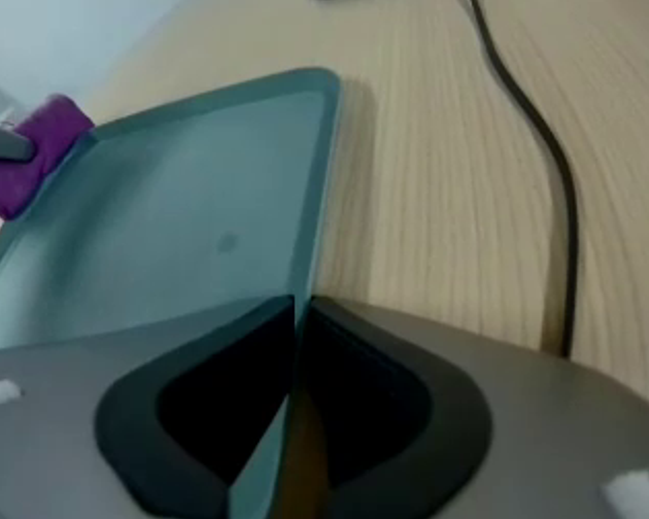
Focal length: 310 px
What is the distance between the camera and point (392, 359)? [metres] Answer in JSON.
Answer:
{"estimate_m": 0.078}
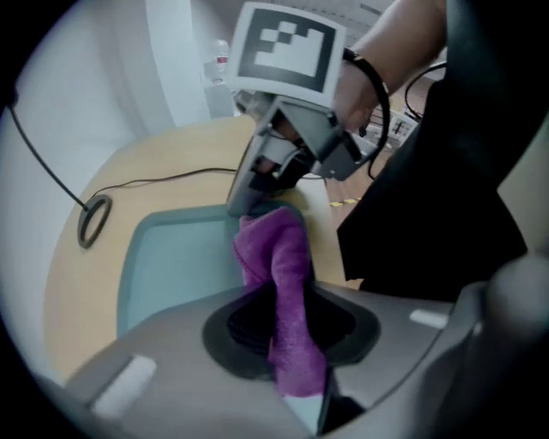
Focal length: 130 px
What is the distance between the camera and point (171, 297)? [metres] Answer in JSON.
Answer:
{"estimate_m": 0.105}
